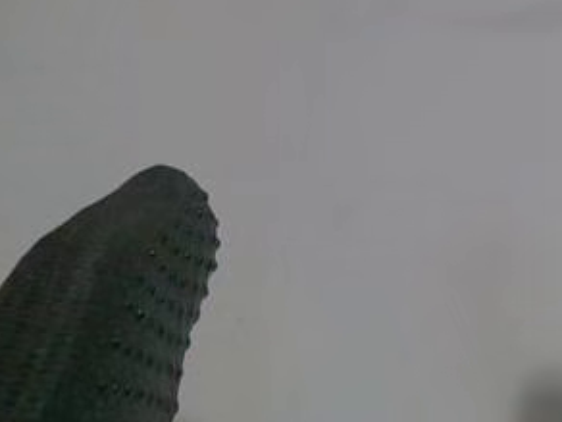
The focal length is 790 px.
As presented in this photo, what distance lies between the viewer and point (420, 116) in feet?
0.718

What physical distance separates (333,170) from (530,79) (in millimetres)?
67

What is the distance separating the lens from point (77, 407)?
6.8 centimetres

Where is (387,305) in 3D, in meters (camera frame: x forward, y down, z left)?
(0.169, 0.020, -0.023)

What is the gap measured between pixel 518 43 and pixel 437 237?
3.61 inches

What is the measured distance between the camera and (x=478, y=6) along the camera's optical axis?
0.261 meters

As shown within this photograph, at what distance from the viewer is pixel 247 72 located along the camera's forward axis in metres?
0.256

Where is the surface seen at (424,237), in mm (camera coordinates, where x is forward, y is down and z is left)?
(182, 6, -34)

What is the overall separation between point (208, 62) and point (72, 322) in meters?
0.204

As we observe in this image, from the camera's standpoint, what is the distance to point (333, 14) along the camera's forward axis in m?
0.275

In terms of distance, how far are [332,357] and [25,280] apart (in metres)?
0.096

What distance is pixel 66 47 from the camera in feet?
0.970

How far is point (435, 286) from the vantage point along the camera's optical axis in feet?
0.559

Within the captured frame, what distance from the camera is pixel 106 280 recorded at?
0.075m

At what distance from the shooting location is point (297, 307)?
17.4 centimetres

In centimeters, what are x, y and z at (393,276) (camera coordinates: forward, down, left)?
(17.5, 1.4, -2.5)

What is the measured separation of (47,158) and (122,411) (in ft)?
0.581
